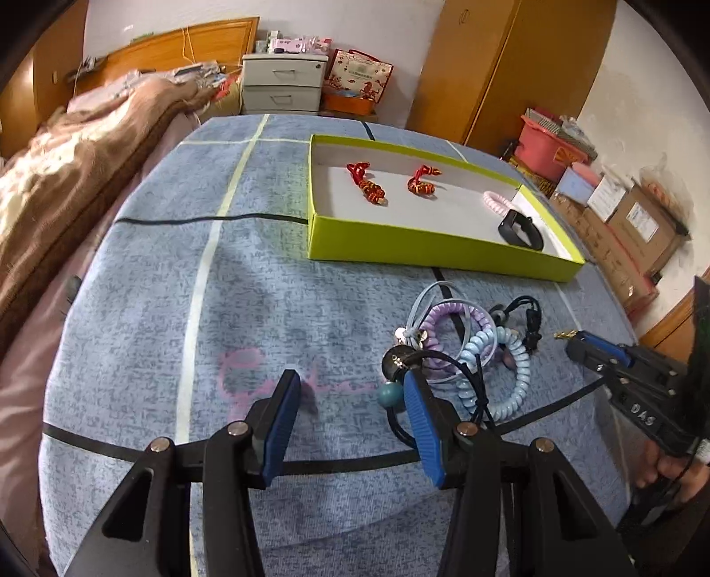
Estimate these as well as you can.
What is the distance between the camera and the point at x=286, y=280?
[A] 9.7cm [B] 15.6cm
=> B
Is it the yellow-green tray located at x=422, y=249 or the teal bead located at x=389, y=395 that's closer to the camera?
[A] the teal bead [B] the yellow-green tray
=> A
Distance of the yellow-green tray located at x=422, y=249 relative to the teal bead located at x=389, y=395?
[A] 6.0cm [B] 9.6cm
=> B
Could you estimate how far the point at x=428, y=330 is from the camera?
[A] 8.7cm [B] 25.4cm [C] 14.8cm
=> C
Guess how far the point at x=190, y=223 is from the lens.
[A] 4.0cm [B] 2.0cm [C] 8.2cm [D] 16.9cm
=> D
